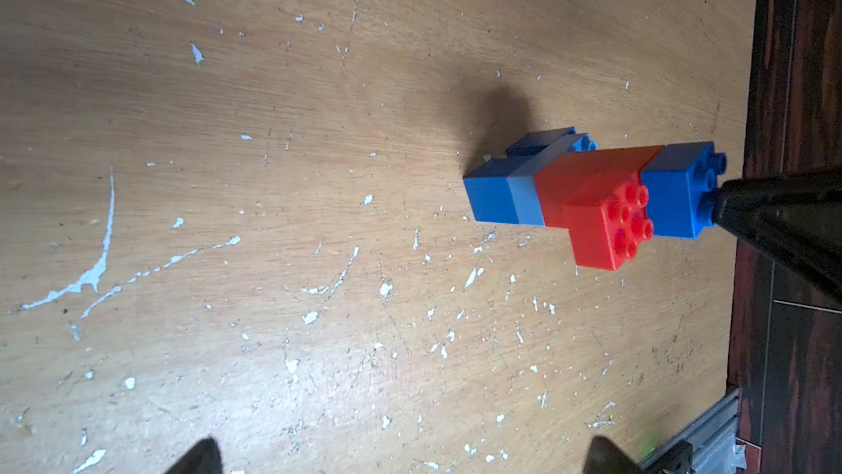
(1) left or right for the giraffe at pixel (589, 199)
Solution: right
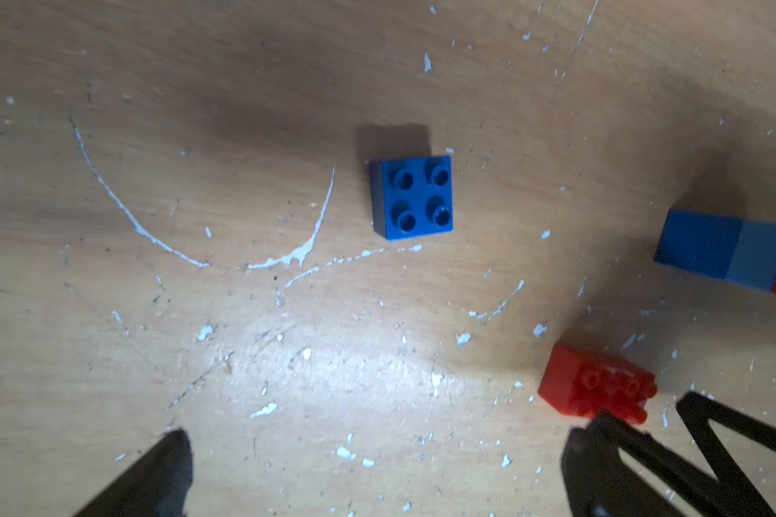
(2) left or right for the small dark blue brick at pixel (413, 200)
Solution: right
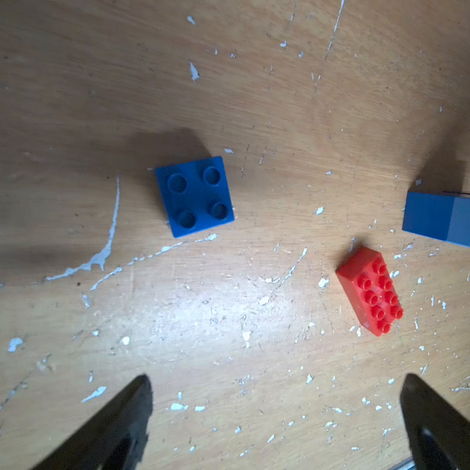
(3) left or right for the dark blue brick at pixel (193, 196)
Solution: left
